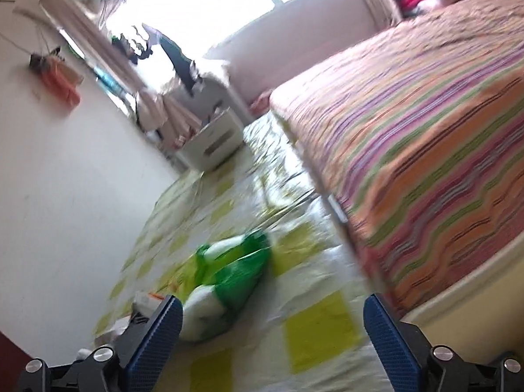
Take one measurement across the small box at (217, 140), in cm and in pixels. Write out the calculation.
True size: about 19.9 cm
Opposite edges: (189, 166), (240, 121)
Apparent size = sqrt((240 - 189)^2 + (166 - 121)^2) = 68 px
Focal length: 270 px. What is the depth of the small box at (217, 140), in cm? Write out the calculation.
Depth = focal length * true size / apparent size = 270 * 19.9 / 68 = 79.0 cm
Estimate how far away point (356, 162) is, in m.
0.337
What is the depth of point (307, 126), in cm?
59.2
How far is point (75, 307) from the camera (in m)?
0.635
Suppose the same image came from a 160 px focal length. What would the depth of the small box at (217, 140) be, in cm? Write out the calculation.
Depth = focal length * true size / apparent size = 160 * 19.9 / 68 = 46.8 cm
